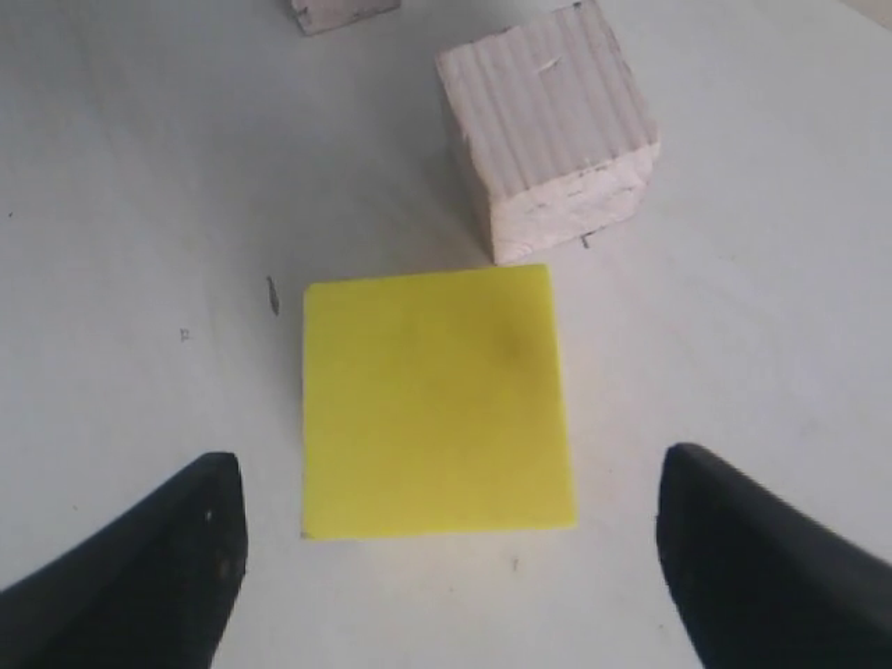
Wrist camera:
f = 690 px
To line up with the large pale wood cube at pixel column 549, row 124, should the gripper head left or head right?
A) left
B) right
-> B
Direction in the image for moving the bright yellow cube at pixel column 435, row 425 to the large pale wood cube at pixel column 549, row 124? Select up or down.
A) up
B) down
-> A
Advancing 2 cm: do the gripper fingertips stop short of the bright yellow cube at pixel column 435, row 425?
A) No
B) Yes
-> B
